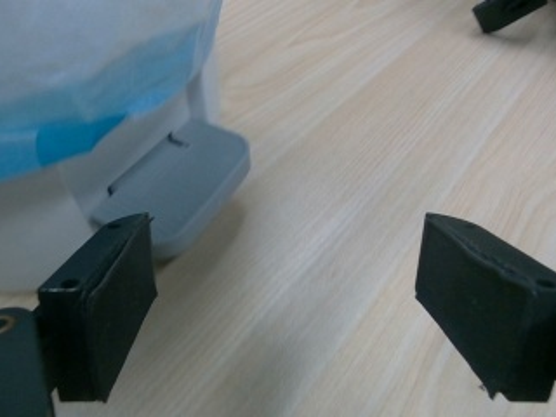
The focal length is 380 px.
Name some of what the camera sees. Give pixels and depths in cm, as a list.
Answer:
- pedal (176, 179): 15.1 cm

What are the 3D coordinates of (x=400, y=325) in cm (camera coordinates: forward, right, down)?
(15.4, 4.9, 4.7)

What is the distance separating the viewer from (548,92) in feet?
0.83

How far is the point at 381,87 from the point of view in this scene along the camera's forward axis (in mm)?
251

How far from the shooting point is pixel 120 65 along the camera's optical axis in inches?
4.27

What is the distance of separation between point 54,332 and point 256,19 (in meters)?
0.30

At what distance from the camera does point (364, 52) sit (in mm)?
277

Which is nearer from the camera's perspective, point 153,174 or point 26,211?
point 26,211

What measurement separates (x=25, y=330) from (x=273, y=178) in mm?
152

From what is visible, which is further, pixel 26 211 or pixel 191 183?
pixel 191 183

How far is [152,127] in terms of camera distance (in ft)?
0.51

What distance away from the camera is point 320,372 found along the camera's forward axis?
5.55 inches

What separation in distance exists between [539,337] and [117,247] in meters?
0.08

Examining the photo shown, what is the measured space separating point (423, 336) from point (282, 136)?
12.7 cm

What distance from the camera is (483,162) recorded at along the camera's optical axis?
0.696ft

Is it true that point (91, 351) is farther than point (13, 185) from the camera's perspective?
No

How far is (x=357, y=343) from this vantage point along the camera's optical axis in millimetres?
149

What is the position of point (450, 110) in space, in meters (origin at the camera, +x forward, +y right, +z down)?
(0.240, 0.107, -0.061)
